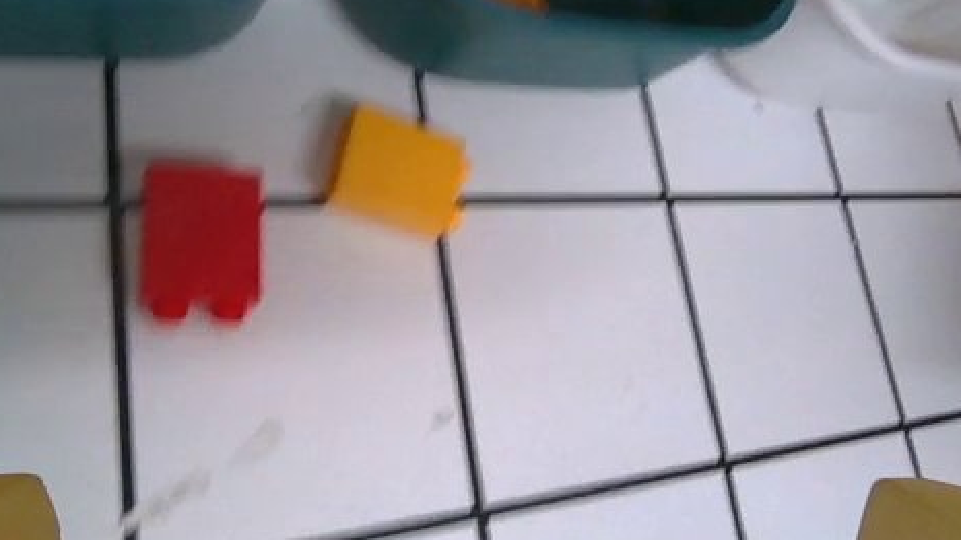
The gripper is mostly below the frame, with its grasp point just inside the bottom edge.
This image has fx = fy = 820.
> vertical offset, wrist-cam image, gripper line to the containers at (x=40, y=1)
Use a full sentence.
Viewed through the wrist-mounted camera, the containers at (x=40, y=1) are displaced vertically from the gripper's boresight by 3.5 centimetres up.
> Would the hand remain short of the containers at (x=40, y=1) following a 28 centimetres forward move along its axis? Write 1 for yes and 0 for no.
0
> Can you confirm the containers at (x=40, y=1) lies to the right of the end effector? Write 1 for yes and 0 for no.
0
